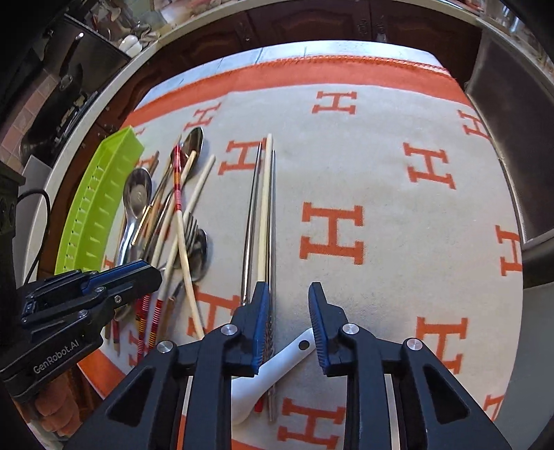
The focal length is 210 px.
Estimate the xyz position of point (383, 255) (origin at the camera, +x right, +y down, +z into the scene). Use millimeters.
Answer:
(75, 16, 152)

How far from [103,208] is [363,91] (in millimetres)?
401

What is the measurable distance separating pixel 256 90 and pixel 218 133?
0.09 meters

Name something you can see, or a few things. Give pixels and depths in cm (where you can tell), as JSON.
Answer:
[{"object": "white ceramic spoon", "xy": [298, 350]}, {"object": "cloth", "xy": [346, 166], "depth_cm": 17.9}]

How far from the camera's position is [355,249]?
0.515ft

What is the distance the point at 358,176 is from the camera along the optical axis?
17.4 cm

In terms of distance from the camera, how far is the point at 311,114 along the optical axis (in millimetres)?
212

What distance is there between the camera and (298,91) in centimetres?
23.4

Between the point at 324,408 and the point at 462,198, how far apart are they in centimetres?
22.7

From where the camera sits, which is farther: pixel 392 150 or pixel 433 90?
pixel 433 90

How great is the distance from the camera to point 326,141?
0.635 feet

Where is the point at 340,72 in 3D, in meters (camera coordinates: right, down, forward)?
(0.084, -0.248, 0.247)

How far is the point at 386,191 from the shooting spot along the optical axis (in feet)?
0.55

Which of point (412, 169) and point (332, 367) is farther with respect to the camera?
point (412, 169)

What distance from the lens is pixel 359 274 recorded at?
150 millimetres

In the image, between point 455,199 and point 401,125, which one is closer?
point 455,199

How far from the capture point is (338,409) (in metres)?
0.12

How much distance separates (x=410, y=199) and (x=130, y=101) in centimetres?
84.2
